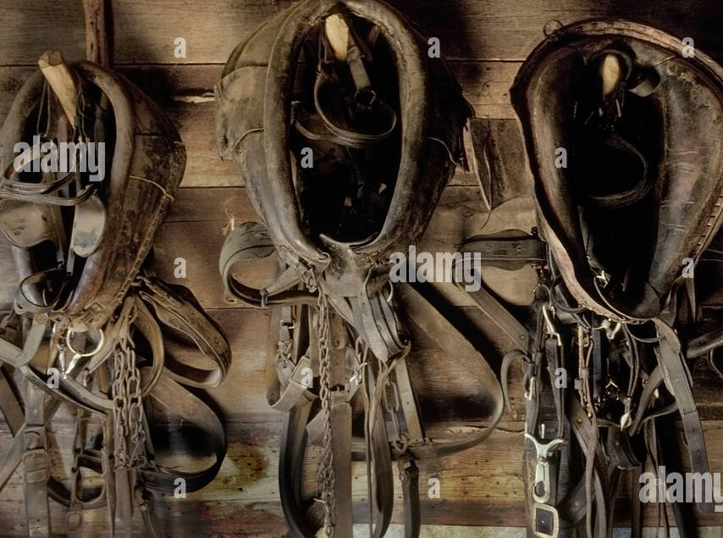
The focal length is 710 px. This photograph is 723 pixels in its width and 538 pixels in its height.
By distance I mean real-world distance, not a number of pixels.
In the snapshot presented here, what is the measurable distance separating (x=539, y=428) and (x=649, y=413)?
299mm

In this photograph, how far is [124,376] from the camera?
1.81 metres

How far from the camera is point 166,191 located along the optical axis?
1716 mm

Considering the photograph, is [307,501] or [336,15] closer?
[336,15]

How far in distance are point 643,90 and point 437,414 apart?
970 mm

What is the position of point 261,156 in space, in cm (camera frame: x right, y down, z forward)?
(-21, -23, 154)

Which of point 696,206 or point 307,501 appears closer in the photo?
point 696,206

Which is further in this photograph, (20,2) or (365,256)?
(20,2)

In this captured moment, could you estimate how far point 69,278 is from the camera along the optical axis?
1.68 m

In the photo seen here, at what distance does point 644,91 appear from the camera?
1510 mm

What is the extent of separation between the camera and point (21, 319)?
1.93 metres

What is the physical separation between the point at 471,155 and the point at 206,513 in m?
1.25

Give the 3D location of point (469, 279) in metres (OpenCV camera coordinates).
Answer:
(0.27, 0.03, 1.78)

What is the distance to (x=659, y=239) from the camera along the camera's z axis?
150 cm

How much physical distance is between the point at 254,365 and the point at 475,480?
690 millimetres

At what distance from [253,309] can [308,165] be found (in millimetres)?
448

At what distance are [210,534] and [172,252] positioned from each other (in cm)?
81

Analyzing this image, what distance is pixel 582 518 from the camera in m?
1.84

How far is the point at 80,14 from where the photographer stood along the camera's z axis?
1873 mm

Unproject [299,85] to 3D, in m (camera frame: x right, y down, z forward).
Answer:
(-0.14, -0.44, 1.75)

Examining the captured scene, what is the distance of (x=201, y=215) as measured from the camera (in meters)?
1.89
